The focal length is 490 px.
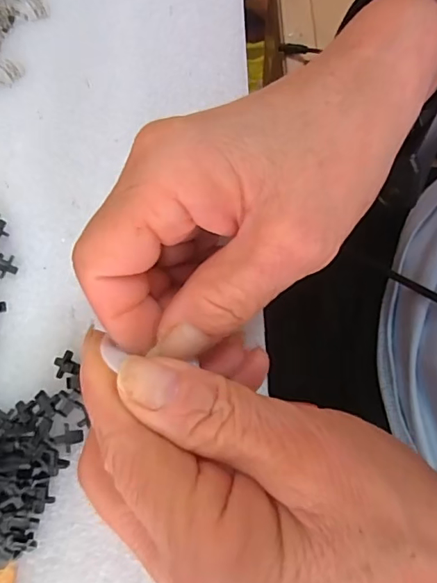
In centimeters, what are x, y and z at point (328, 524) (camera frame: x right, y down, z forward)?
(2.6, 5.4, 13.0)

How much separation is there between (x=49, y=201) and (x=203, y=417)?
0.438 ft

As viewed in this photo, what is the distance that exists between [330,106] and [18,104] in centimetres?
16.8

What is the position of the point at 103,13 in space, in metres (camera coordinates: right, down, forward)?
(-0.063, -0.151, 0.243)

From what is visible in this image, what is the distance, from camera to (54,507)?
0.196 m

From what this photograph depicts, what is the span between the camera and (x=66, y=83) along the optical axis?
23.5 centimetres

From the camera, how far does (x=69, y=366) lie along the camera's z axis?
20.4 centimetres

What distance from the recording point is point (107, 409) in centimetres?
14.9

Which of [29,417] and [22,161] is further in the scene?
[22,161]

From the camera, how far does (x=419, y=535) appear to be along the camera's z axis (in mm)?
135

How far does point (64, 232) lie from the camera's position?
0.222 m

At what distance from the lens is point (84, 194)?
0.227m

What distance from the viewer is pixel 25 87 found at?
237mm

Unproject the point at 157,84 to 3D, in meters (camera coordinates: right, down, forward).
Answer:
(-0.031, -0.107, 0.235)

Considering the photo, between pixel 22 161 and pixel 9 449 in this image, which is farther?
pixel 22 161

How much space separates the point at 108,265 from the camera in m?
0.144

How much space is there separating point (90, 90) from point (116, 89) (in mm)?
13

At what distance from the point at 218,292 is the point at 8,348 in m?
0.108

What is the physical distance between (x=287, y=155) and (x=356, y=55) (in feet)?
0.167

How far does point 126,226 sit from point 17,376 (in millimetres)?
103
